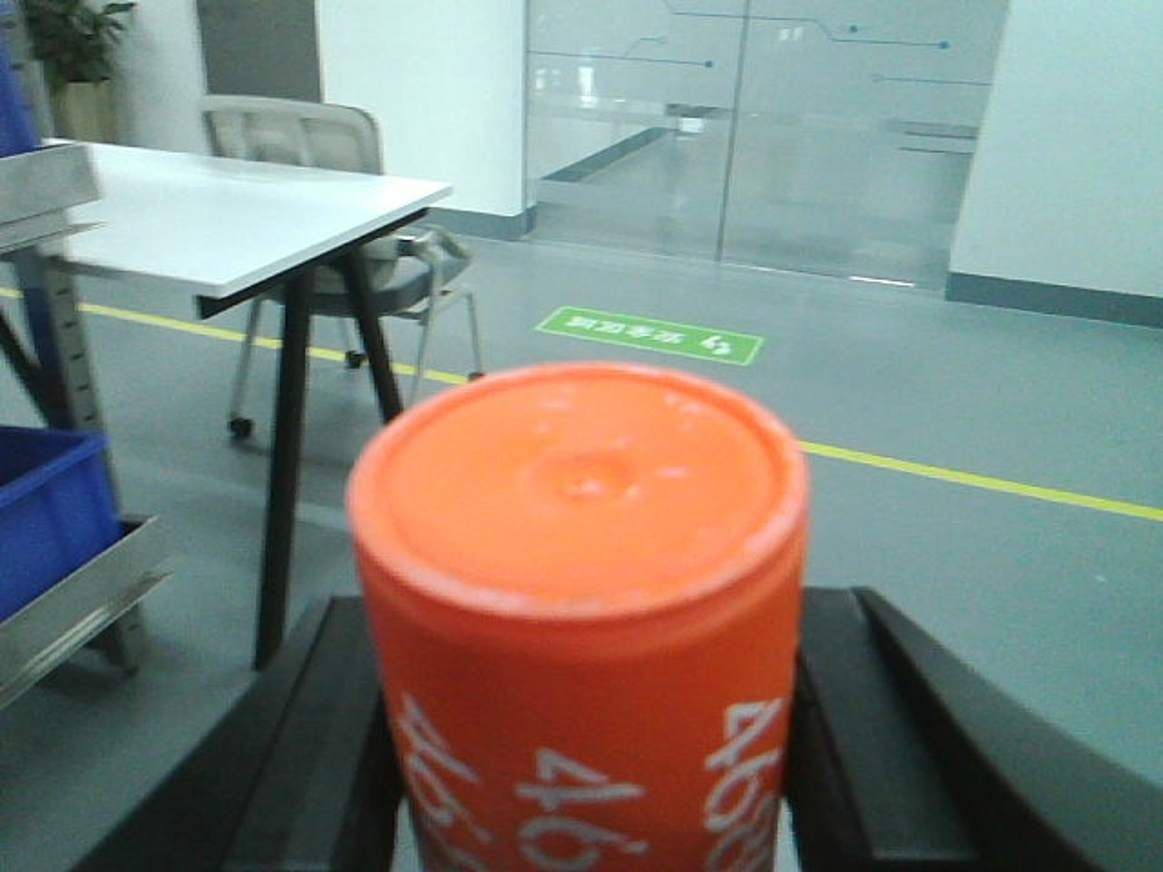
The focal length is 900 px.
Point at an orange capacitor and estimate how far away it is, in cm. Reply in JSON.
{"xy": [582, 602], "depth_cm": 7.1}
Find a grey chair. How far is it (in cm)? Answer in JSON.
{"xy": [300, 137], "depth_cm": 185.8}
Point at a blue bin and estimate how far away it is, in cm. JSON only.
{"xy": [40, 511], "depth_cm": 118.0}
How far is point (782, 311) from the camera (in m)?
3.25
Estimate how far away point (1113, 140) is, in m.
3.02
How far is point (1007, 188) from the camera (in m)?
3.19
